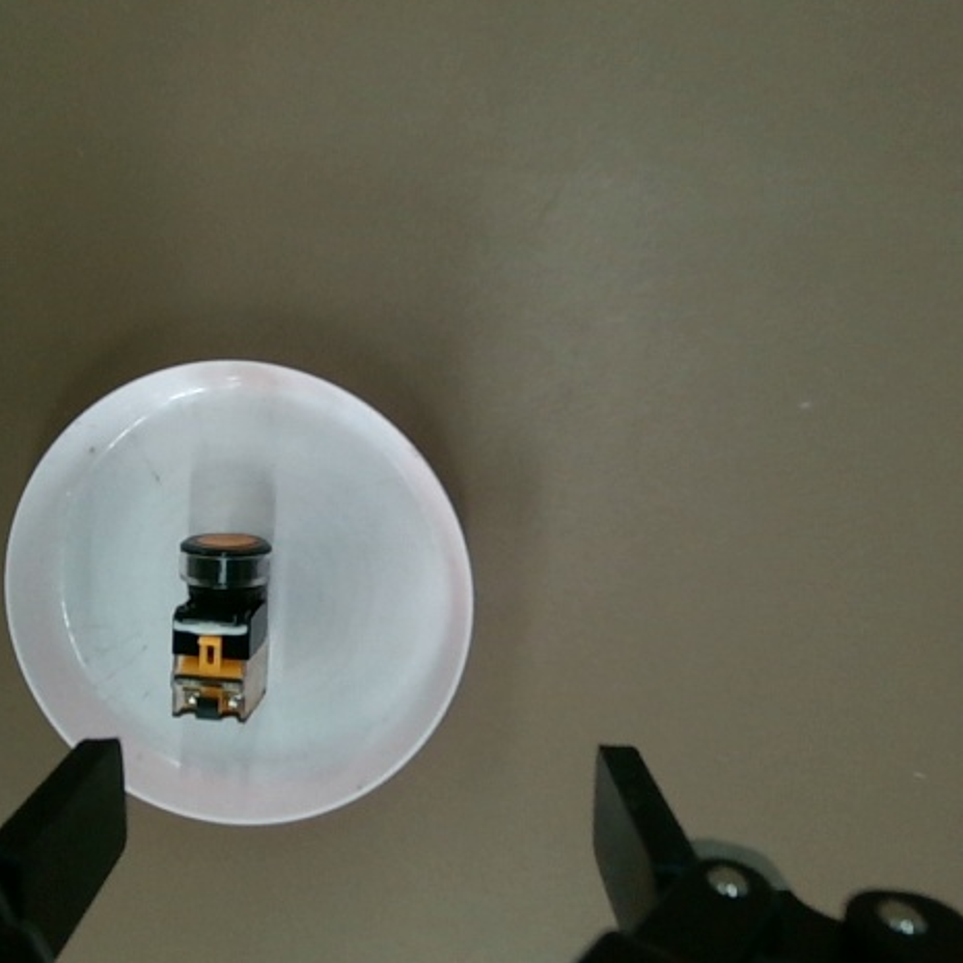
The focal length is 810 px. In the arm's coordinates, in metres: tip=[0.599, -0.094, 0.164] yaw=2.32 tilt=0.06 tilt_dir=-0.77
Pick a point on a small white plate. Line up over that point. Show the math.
Small white plate: pixel (204, 447)
Going straight down, the gripper lands at: (413, 576)
Gap right in the image ≈ -0.083 m
Gap up in the image ≈ 0.051 m
Image right, in the arm's axes = (cos(yaw), sin(yaw)) = (cos(2.32), sin(2.32)) = (-0.681, 0.732)
Image up, in the arm's axes = (-sin(yaw), cos(yaw)) = (-0.732, -0.681)
Move = gap right × image right + gap up × image up = -0.083 × (-0.681, 0.732) + 0.051 × (-0.732, -0.681) = (0.019, -0.095) m
New position = tip + move = (0.599, -0.094) + (0.019, -0.095) = (0.618, -0.189) m
Distance to move = √(0.019² + (-0.095)²) = 0.097 m
Lined up before moving (within 0.02 m)? 0.097 ≥ 0.02, so no
